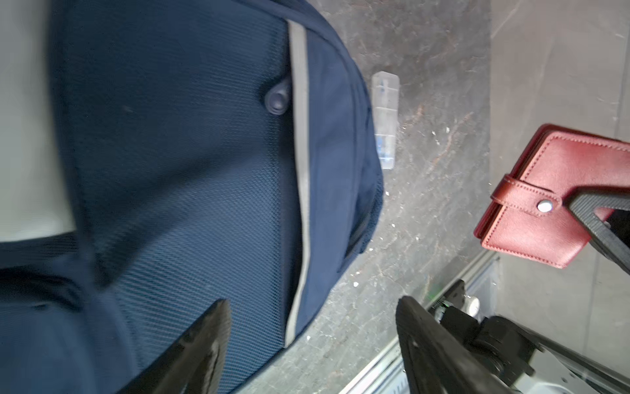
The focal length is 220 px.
Query: What 3D move, in the hand's own frame, puts the fingertips on the bag seen at <226, 199>? Report lengths in cm. Round it. Reply in plain English.
Result: Go 5 cm left, 2 cm up and 5 cm forward.
